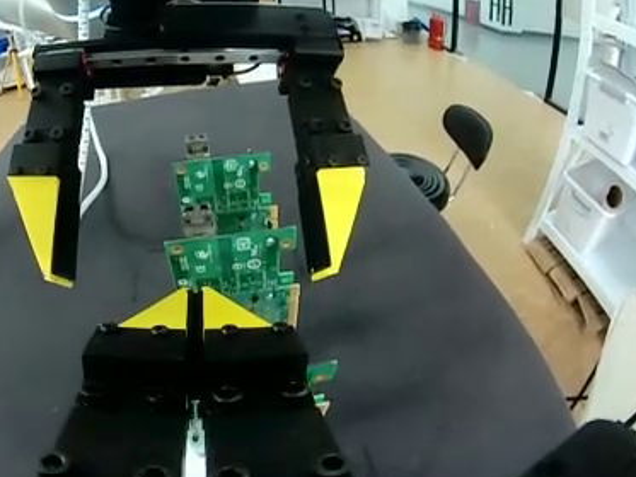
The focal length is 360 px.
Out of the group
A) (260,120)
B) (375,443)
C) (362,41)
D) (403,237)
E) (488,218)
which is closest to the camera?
(375,443)

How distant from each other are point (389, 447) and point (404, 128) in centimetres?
218.8

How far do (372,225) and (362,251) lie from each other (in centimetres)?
4.2

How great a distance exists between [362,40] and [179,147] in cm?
396.7

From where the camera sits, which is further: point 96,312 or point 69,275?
point 96,312

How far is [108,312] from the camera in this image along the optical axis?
28.6 cm

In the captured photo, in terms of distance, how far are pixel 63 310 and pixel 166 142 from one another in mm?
342

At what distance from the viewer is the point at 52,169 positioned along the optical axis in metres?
0.09

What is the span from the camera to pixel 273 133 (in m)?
0.55

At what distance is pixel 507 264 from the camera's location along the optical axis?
1383mm

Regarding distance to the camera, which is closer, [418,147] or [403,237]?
[403,237]

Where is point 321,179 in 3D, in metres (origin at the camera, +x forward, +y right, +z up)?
(0.123, 0.001, 0.020)

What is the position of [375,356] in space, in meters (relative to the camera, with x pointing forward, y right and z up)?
(0.287, 0.052, -0.098)

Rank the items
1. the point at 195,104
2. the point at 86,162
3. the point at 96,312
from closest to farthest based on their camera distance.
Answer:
the point at 96,312
the point at 86,162
the point at 195,104

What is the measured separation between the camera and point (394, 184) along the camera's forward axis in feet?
1.52

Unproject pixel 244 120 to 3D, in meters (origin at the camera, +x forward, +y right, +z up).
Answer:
(0.587, -0.123, 0.204)

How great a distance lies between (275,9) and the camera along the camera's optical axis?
131mm

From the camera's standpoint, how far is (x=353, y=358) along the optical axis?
0.937 ft

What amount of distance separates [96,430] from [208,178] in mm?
194

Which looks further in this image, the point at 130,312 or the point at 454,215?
the point at 454,215

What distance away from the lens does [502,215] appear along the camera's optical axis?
1611mm

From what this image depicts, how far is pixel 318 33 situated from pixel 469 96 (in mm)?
3052

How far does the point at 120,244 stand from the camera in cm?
35.4
